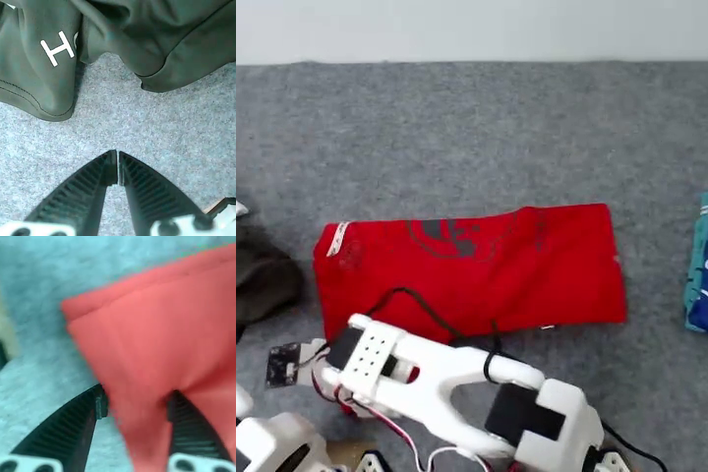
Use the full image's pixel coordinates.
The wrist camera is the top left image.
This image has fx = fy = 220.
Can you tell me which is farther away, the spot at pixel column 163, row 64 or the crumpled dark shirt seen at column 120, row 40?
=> the spot at pixel column 163, row 64
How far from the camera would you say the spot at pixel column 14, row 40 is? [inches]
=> 7 in
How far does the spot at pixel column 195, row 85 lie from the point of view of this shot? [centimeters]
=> 20 cm
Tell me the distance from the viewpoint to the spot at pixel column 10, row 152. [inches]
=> 9 in
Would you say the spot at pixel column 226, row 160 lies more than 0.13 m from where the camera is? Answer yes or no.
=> yes
